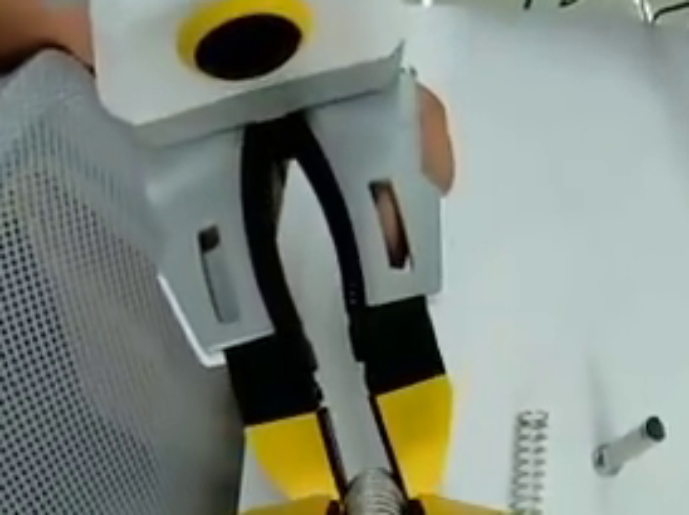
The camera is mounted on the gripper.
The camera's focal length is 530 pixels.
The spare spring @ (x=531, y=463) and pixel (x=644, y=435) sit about 0.065 m from each other.
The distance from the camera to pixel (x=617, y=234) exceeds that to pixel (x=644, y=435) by 0.120 m.
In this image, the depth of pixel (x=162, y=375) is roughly 0.251 m.
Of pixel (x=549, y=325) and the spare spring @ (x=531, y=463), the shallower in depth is the spare spring @ (x=531, y=463).
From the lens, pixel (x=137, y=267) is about 0.238 m away.
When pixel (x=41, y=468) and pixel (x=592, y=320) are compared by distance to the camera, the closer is pixel (x=41, y=468).
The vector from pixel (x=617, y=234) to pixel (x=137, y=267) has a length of 0.274 m.
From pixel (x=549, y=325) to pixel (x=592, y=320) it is 0.026 m.
